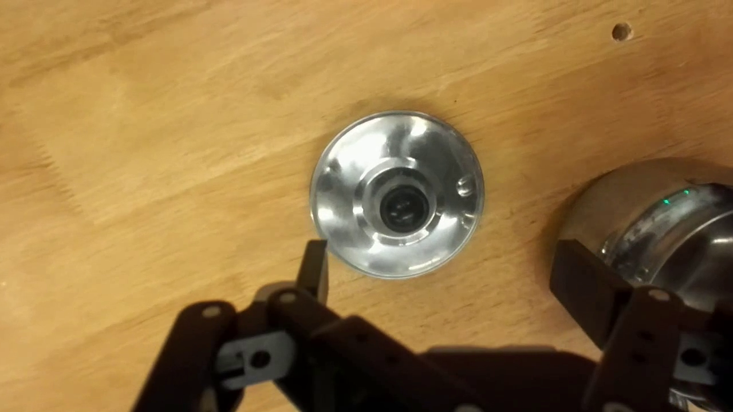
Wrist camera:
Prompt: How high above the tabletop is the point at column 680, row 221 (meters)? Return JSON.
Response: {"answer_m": 0.067}

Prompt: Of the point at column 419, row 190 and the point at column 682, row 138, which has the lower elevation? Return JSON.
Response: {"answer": "point at column 682, row 138"}

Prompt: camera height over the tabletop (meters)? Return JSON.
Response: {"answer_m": 0.229}

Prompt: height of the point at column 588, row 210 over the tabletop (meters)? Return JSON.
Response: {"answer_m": 0.022}

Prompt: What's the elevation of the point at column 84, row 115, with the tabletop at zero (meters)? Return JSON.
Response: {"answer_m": 0.000}

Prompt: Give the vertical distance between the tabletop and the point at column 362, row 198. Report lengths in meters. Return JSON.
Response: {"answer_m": 0.017}

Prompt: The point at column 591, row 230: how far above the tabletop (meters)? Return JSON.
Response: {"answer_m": 0.035}

